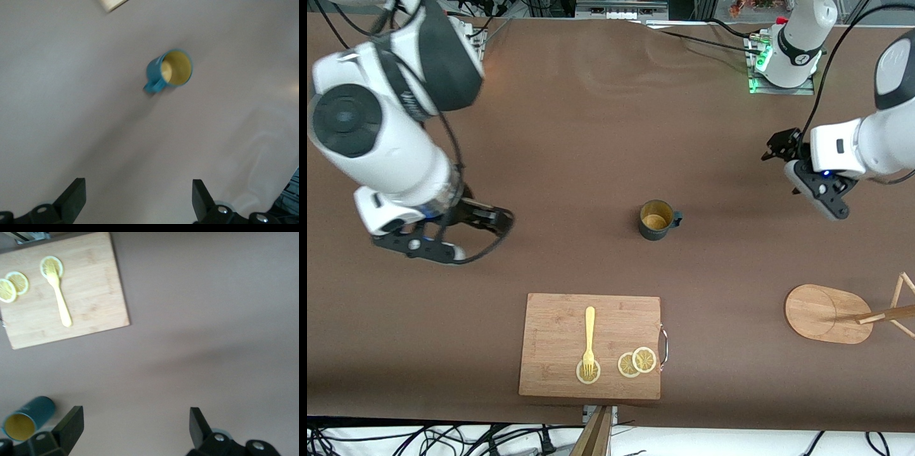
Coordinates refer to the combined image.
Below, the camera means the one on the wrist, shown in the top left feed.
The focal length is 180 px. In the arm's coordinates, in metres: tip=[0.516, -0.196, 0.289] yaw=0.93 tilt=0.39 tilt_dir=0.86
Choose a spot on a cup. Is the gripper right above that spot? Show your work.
Cup: pixel (169, 71)
Going straight down, the gripper lands at: (100, 127)
Gap right in the picture: about 0.180 m
Gap up in the picture: about 0.137 m
Picture right, in the arm's axes = (cos(yaw), sin(yaw)) = (cos(0.93), sin(0.93)) = (0.598, 0.802)
Picture up, in the arm's axes = (-sin(yaw), cos(yaw)) = (-0.802, 0.598)
Move = gap right * picture right + gap up * picture up = 0.180 * (0.598, 0.802) + 0.137 * (-0.802, 0.598) = (-0.002, 0.226) m
Goal = tip + move = (0.516, -0.196) + (-0.002, 0.226) = (0.514, 0.030) m
Distance to move = sqrt((-0.002)^2 + 0.226^2) = 0.226 m
Lined up (within 0.02 m)? 0.226 >= 0.02, so no
